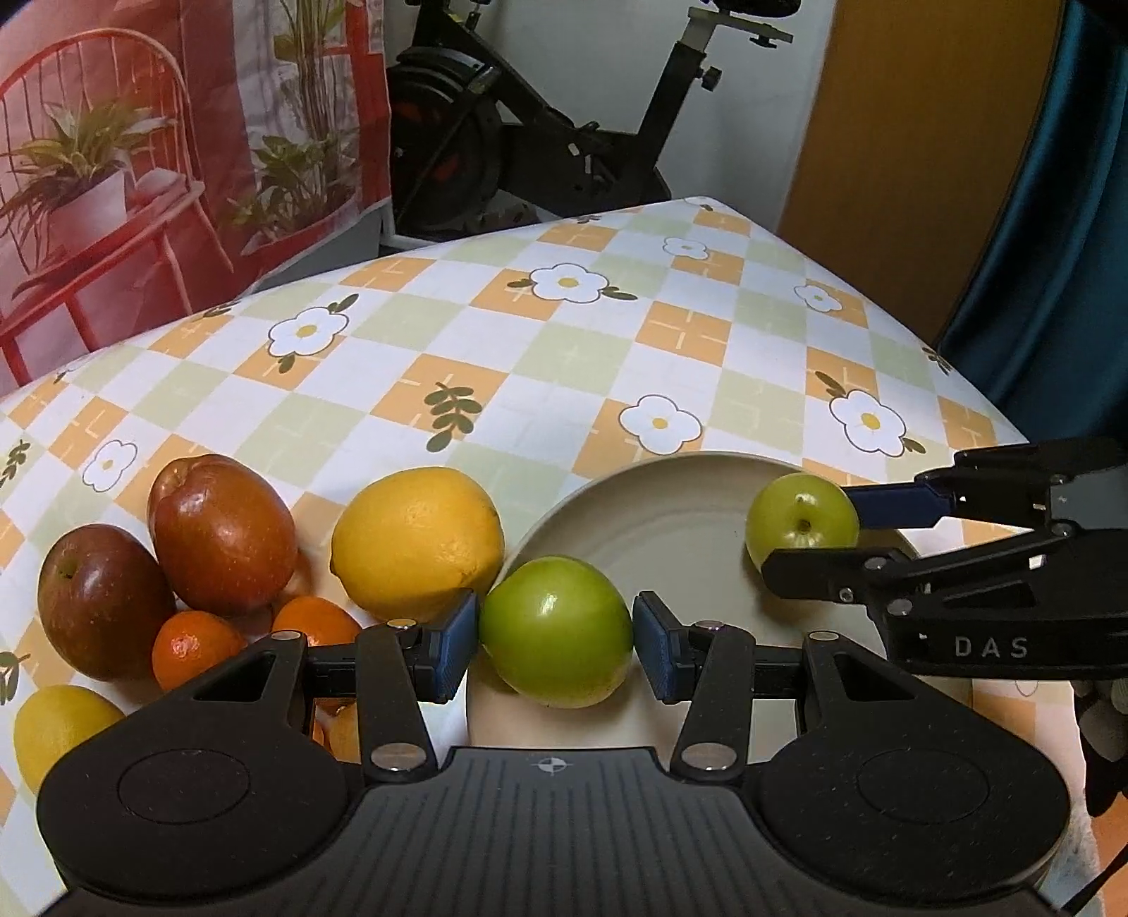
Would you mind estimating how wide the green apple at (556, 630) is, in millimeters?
42 millimeters.

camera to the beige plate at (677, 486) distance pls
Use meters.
0.222 meters.

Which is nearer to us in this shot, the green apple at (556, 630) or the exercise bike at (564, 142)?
The green apple.

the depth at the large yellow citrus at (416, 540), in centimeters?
16.5 centimeters.

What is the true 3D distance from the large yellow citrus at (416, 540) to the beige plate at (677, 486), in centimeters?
11.4 centimeters.

